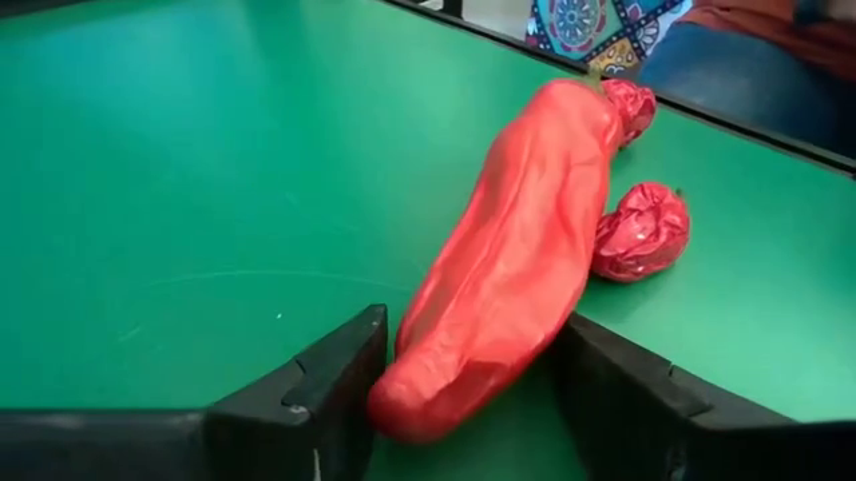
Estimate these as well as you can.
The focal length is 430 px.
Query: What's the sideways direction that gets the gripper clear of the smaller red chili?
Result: left
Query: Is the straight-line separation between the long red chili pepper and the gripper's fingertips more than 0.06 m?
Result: no
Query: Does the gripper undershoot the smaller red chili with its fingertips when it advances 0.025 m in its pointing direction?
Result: no
